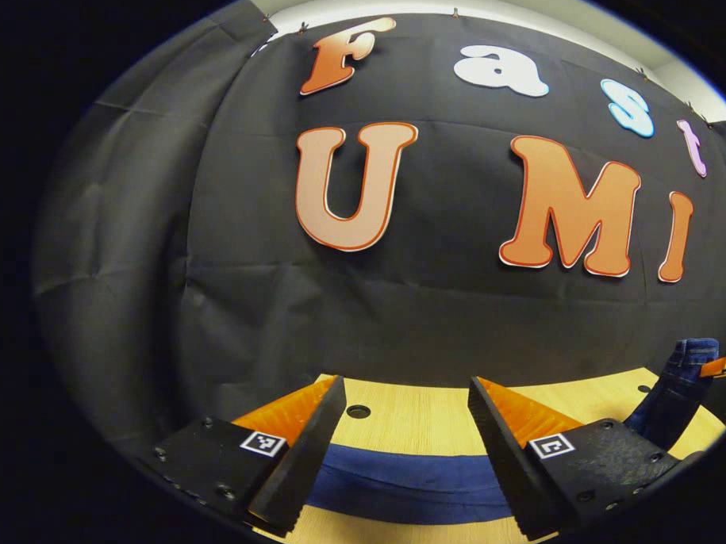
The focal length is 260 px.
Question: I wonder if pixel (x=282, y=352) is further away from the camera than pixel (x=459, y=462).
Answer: yes

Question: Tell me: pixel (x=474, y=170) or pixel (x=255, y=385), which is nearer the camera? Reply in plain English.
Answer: The nearer to the camera, of pixel (x=474, y=170) and pixel (x=255, y=385), is pixel (x=474, y=170).

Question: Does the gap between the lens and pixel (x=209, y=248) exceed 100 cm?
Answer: no

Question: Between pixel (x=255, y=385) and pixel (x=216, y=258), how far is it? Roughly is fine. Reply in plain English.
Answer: Measured in 3D, the distance from pixel (x=216, y=258) to pixel (x=255, y=385) is 44 cm.

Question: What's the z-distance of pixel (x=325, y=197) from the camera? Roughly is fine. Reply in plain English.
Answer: The camera sees pixel (x=325, y=197) at a depth of 54 cm.

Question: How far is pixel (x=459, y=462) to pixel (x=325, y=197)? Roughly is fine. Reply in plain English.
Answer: The straight-line distance between pixel (x=459, y=462) and pixel (x=325, y=197) is 69 cm.

